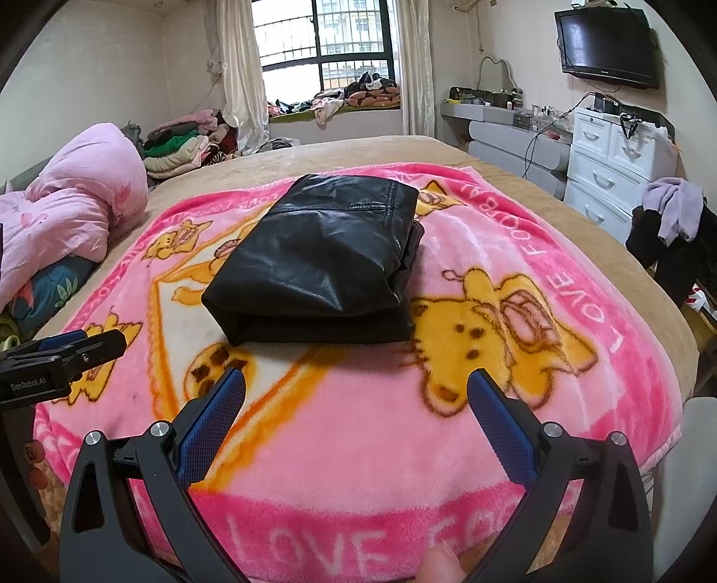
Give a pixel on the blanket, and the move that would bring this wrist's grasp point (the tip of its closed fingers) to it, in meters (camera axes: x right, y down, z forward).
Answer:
[471, 426], offset (0.086, 0.064, 0.049)

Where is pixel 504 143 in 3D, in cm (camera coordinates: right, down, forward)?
(106.0, -107.9, 153.8)

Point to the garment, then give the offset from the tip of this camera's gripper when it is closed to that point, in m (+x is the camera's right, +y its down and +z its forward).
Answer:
(323, 260), offset (-0.030, -0.066, 0.110)

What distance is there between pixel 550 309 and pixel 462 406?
0.606 feet

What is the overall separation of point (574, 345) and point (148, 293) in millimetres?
633

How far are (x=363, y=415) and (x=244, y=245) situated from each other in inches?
8.58

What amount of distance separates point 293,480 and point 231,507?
0.181 feet

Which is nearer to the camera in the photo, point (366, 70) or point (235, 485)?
point (235, 485)

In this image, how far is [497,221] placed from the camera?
45.0 centimetres

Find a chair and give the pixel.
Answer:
(672,224)

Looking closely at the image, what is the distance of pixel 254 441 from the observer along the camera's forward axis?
0.619 ft

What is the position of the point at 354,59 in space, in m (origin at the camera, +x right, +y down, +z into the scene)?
(-0.022, -2.928, 2.504)

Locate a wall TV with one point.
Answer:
(605,45)

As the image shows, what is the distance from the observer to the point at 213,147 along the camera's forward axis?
1.809 meters

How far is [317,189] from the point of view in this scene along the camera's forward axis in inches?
14.54

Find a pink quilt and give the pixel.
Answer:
(72, 211)

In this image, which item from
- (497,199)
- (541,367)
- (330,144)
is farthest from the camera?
(330,144)

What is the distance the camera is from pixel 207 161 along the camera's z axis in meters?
1.762

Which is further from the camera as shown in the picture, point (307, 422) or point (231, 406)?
point (307, 422)

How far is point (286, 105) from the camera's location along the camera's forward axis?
99.91 inches

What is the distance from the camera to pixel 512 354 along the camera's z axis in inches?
9.08

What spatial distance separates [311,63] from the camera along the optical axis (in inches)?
97.66
